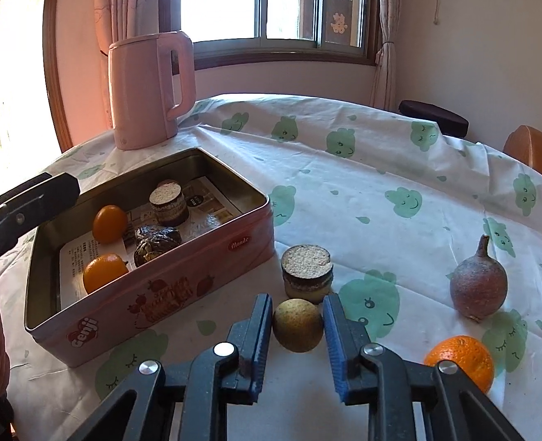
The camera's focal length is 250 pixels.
(1) From the camera's point of view, is the spot at pixel (449, 81) more than 60 cm away?
Solution: yep
(2) How far does the camera sit from the spot at pixel (406, 122)?
Solution: 31.3 cm
(3) Camera-to-spot at pixel (120, 52) range?
Solution: 31.2 cm
(4) From the camera's point of view, is the spot at pixel (485, 108) more than 90 cm away?
Solution: yep
(5) Out of the spot at pixel (133, 238) and the spot at pixel (365, 55), which is closer in?
Solution: the spot at pixel (133, 238)
